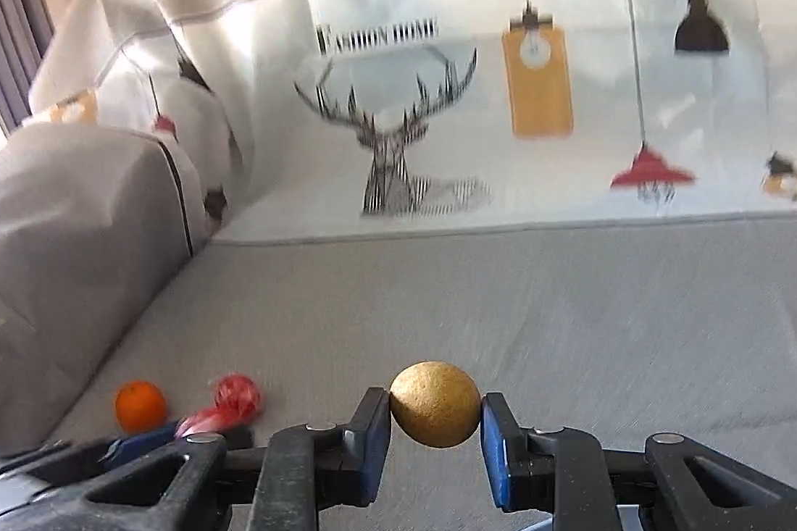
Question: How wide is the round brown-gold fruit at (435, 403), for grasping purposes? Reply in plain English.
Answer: 0.022 m, roughly.

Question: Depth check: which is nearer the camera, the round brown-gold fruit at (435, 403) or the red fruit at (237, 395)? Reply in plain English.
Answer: The round brown-gold fruit is closer to the camera.

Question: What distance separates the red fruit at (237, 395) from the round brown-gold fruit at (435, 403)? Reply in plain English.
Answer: Close to 0.242 m.

